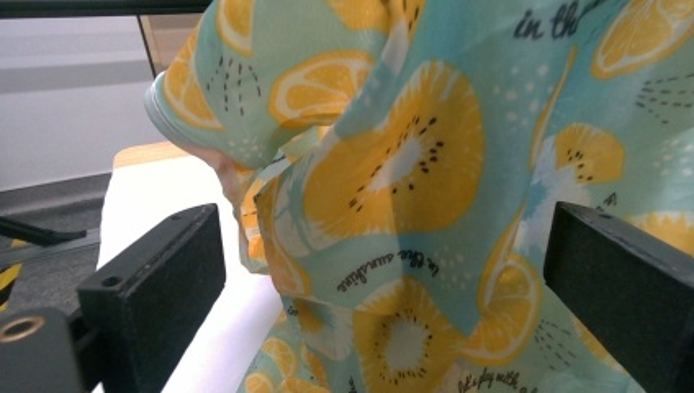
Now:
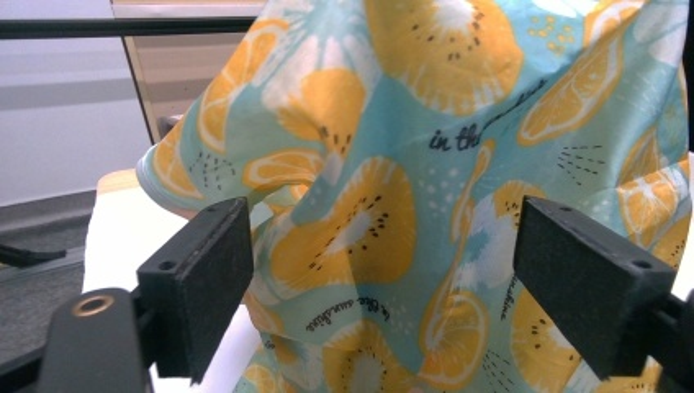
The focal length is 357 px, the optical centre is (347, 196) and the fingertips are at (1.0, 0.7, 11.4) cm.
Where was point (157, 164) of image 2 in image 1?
[169, 88]
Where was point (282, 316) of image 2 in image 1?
[311, 273]
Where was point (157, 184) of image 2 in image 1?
[170, 114]
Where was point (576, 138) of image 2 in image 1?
[658, 70]
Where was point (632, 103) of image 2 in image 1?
out of view
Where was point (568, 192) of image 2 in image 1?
[649, 133]
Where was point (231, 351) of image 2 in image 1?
[251, 319]
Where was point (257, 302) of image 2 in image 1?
[284, 253]
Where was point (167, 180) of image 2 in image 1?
[181, 108]
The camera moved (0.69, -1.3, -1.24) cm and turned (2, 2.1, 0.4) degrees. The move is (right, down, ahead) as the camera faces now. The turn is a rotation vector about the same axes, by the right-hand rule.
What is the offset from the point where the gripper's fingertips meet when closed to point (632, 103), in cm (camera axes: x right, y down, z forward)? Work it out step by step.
Match in image 1: out of view, so can't triangulate
Depth by eye ≈ 12.4 cm
Right of the camera = (x − centre x) × depth ÷ focal length = (632 − 347) × 12.4 ÷ 357 = 9.9 cm
Down from the camera = (y − centre y) × depth ÷ focal length = (103 − 196) × 12.4 ÷ 357 = -3.2 cm
From the fingertips = (right, down, depth) − fingertips = (9.9, -3.2, 12.4) − (1.0, 0.7, 11.4) = (8.9, -3.9, 1.0) cm
Would closing now pinch that exact spot? no
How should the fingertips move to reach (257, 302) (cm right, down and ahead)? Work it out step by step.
Match in image 1: (284, 253)
Lens distortion: small
Corrected for the turn = (284, 253) rotated by (-2, -2.1, -0.4) degrees = (270, 267)
Disparity in y = 267 − 302 = -35 px
Pixels from centre = 267 − 196 = 71 px
Depth = (focal length × move down − pixels from centre × move ahead) ÷ disparity = (357 × (-1.3) − 71 × (-1.24)) ÷ (-35) = (-464.1 − (-88.04)) ÷ (-35) = -376.06 ÷ (-35) = 10.7 cm
Right of the camera = (x − centre x) × depth ÷ focal length = (257 − 347) × 10.7 ÷ 357 = -2.7 cm
Down from the camera = (y − centre y) × depth ÷ focal length = (302 − 196) × 10.7 ÷ 357 = 3.2 cm
From the fingertips = (right, down, depth) − fingertips = (-2.7, 3.2, 10.7) − (1.0, 0.7, 11.4) = (-3.7, 2.5, -0.7) cm
Would closing now pinch that exact spot? no
